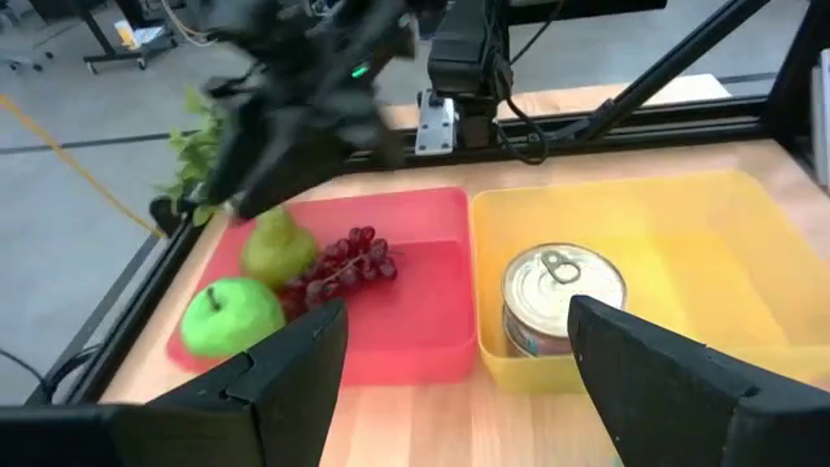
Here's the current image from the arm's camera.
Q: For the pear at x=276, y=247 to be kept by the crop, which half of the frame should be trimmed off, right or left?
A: right
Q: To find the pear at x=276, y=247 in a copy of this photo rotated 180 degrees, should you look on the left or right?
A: right
